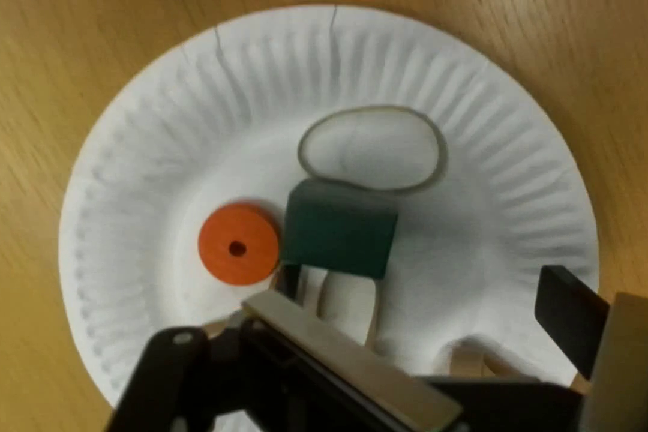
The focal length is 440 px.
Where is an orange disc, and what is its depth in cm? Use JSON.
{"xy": [239, 231], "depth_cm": 19.2}
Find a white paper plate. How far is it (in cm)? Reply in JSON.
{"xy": [188, 150], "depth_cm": 19.1}
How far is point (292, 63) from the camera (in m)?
0.18
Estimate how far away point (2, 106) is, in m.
0.20
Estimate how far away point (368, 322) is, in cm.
20.1
